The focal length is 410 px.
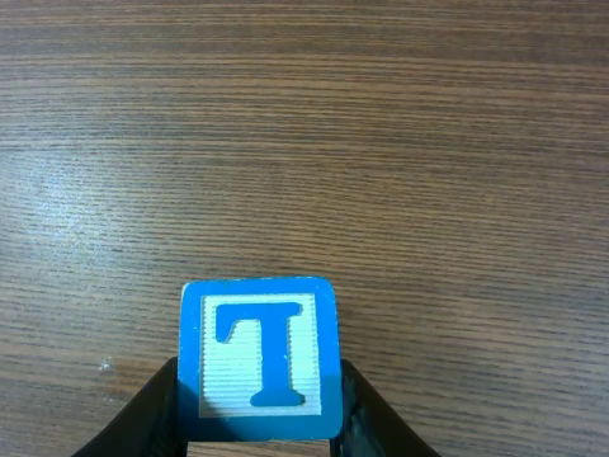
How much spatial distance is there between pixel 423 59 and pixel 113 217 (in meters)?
0.154

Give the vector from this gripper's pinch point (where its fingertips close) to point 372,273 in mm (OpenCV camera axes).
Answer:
(38, -16, 78)

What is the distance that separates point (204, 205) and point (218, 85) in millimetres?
56

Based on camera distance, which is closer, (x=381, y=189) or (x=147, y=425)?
(x=147, y=425)

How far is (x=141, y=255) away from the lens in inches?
6.82

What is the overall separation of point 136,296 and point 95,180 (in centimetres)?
5.6

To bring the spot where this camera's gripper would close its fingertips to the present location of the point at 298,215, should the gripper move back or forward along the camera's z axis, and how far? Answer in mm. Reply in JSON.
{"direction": "forward", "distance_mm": 82}

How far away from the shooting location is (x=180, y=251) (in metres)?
0.174

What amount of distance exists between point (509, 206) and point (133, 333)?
0.165m

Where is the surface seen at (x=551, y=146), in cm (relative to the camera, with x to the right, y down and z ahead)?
(10.1, -3.4, 18.0)

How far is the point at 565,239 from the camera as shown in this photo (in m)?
0.175

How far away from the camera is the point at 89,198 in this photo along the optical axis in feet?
0.580

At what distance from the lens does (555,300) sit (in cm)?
17.2

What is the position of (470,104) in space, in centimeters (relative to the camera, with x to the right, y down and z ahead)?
(7.0, -5.3, 18.3)

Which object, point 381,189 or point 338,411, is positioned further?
point 381,189

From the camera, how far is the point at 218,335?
81mm

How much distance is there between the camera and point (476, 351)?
0.552 feet

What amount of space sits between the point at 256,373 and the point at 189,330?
0.62 inches

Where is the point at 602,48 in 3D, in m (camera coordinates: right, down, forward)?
(0.124, -0.076, 0.187)

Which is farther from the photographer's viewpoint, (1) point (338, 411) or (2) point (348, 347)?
(2) point (348, 347)

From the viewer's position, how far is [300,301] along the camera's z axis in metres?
0.084

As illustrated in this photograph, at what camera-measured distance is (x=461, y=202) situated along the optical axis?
0.177m

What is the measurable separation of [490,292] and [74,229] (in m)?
0.179

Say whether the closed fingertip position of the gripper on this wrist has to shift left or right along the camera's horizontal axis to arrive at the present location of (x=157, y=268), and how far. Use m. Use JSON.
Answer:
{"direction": "left", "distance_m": 0.053}

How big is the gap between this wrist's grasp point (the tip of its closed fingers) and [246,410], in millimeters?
17
